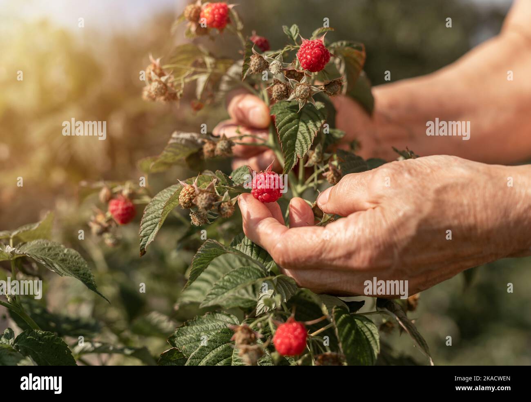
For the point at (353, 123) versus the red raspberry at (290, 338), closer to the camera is the red raspberry at (290, 338).
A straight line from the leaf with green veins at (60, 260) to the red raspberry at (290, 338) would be 15.7 cm long.
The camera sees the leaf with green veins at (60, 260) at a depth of 43.2 cm.
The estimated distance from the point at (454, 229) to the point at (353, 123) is 24.7 cm.
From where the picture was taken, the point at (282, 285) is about 40.9 cm away.
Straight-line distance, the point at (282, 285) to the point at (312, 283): 2.2 cm.
